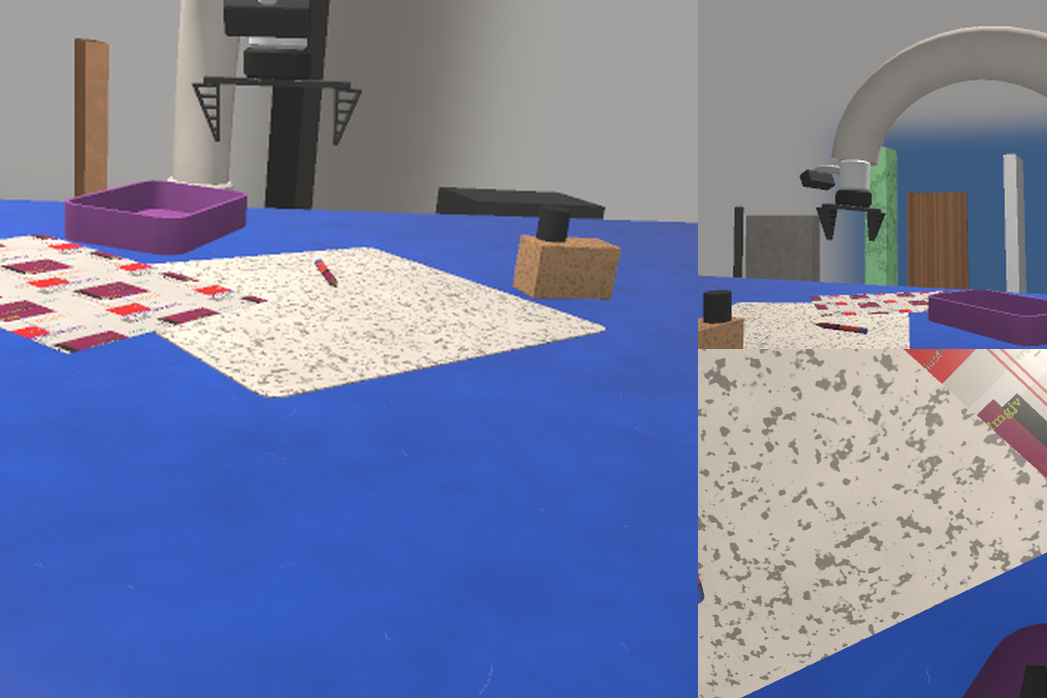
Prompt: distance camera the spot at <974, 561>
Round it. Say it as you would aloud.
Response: twenty-five centimetres

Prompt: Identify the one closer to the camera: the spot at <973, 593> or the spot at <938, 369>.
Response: the spot at <938, 369>

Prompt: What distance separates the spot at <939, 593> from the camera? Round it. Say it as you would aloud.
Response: twenty-six centimetres

